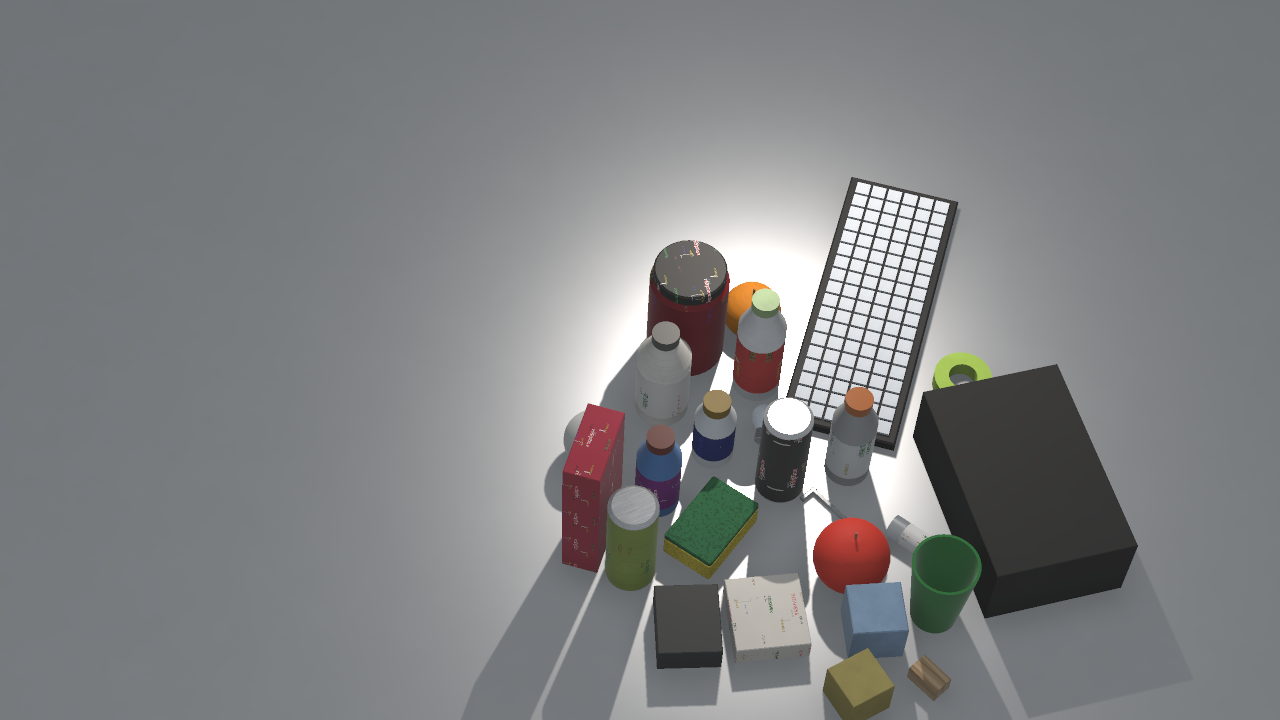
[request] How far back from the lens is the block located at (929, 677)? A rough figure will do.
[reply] ~2.4 metres
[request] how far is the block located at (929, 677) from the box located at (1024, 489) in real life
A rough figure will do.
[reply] ~0.2 metres
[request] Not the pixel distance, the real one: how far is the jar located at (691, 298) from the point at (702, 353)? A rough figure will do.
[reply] ~0.1 metres
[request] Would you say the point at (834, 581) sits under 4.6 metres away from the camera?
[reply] Yes
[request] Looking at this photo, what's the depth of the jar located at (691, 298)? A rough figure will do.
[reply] ~2.5 metres
